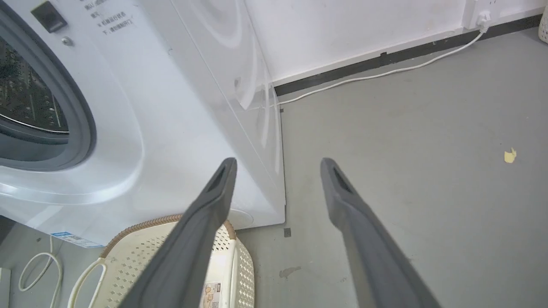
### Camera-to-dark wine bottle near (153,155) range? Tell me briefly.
I don't see a dark wine bottle.

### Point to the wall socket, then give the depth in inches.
(472,14), 23.2 in

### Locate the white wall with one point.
(342,30)

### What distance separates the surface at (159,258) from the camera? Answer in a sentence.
By my estimate, the surface at (159,258) is 2.6 in from the camera.

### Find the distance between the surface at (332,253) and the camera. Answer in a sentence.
The distance between the lens and the surface at (332,253) is 17.5 in.

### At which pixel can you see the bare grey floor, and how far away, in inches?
(406,171), 19.8 in

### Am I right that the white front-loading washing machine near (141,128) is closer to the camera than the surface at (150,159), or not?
Yes

